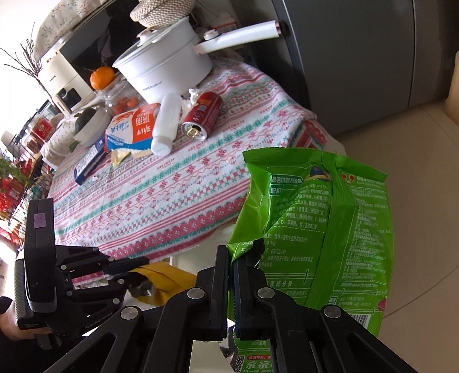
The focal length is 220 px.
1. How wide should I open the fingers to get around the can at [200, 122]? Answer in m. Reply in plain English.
Measured across, the can at [200, 122] comes to 0.05 m.
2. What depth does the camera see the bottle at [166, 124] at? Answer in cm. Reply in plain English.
The camera is separated from the bottle at [166, 124] by 39 cm.
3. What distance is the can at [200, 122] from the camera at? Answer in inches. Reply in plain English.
From where the picture was taken, the can at [200, 122] is about 13 in away.
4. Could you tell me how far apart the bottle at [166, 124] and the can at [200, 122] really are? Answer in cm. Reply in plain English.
The bottle at [166, 124] and the can at [200, 122] are 9 cm apart.
